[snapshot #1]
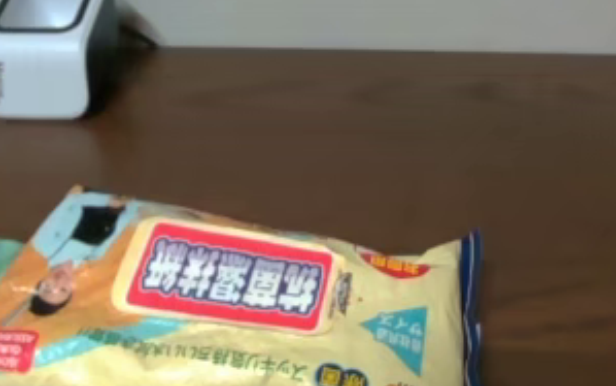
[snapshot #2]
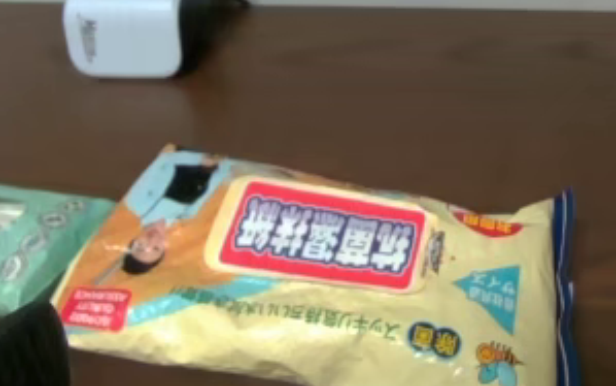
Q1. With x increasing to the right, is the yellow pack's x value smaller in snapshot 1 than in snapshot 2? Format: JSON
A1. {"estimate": "yes"}

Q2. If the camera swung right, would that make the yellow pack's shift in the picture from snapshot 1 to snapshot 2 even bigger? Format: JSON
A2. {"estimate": "no"}

